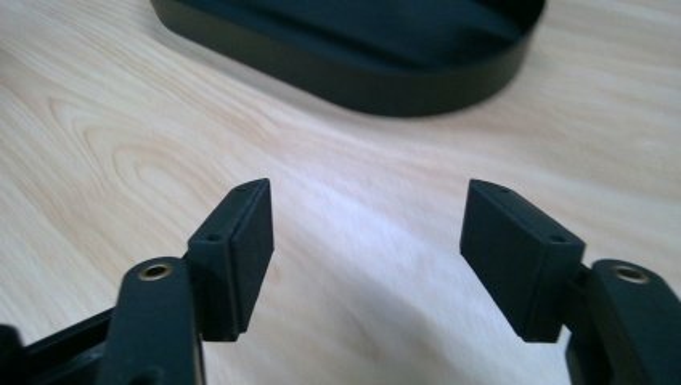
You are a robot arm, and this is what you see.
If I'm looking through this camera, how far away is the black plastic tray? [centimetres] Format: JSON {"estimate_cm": 21.5}
